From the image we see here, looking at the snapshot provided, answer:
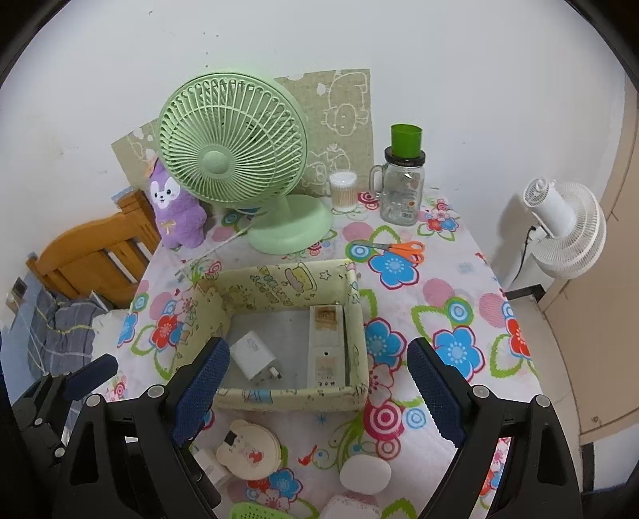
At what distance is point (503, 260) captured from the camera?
767 millimetres

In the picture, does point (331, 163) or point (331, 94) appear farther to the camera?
point (331, 163)

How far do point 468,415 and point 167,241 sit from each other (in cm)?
59.7

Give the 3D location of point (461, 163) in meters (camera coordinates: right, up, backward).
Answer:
(0.357, 0.275, -0.491)

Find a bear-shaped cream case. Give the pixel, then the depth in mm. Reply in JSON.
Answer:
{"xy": [250, 449], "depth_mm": 227}

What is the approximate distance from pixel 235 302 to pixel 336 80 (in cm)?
43.5

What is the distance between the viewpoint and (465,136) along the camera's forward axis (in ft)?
1.431

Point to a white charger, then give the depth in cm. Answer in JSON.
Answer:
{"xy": [254, 355], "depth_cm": 28.7}

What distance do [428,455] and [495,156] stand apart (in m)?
0.667

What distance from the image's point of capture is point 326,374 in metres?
0.267

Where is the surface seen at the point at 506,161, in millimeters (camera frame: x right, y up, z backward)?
(512, 305, -467)

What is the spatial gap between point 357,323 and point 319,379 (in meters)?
0.087

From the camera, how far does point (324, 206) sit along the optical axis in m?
0.495

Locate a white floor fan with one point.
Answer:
[567,232]

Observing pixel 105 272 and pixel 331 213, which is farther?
pixel 105 272

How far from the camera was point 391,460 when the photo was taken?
0.211 metres

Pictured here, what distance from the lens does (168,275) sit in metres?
0.458

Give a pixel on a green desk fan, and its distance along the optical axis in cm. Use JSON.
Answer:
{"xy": [232, 160], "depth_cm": 26.2}

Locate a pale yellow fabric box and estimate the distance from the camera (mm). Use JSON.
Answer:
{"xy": [208, 319], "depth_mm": 292}

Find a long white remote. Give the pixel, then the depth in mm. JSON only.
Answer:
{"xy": [326, 345], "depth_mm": 291}

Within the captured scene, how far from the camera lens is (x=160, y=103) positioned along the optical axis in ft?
1.114

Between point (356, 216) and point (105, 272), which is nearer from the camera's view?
point (356, 216)

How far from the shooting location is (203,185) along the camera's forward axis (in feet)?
0.990
